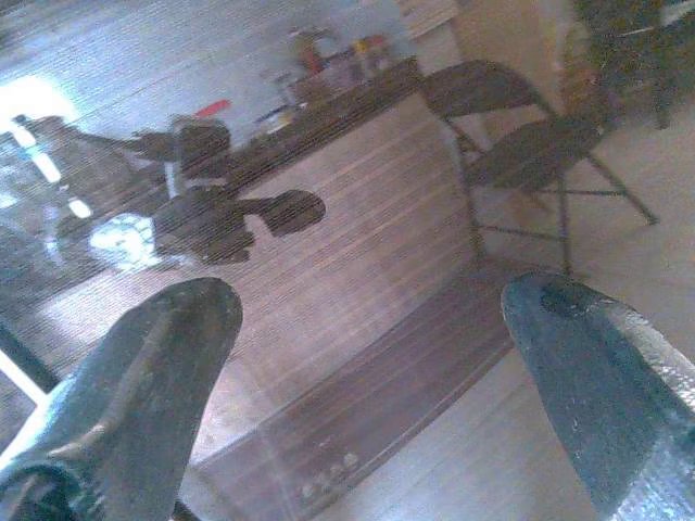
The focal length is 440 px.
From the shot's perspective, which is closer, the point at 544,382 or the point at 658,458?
the point at 658,458

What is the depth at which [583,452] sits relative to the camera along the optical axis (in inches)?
2.86

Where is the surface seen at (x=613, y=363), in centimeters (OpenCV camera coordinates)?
(4.0, 1.6, 6.5)

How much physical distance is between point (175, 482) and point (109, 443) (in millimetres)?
19

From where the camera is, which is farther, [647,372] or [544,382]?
[544,382]

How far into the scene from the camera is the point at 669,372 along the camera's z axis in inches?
2.42

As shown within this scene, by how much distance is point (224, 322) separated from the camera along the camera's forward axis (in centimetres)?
9.3

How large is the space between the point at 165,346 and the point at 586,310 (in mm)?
69

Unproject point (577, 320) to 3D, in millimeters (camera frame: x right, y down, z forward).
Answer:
(40, 11, 76)

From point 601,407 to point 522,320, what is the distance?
0.024 metres

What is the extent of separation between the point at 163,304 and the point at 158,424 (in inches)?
0.79

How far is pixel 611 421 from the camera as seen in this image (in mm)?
72

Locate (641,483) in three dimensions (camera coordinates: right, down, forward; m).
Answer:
(0.043, 0.033, 0.064)

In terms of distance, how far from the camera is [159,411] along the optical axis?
0.214ft

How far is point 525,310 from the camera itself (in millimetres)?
93

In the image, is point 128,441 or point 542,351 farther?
point 542,351

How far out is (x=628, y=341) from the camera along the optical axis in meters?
0.065

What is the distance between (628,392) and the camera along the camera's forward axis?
0.206ft

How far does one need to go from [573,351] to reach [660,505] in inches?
0.95

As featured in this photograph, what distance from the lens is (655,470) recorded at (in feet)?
0.202
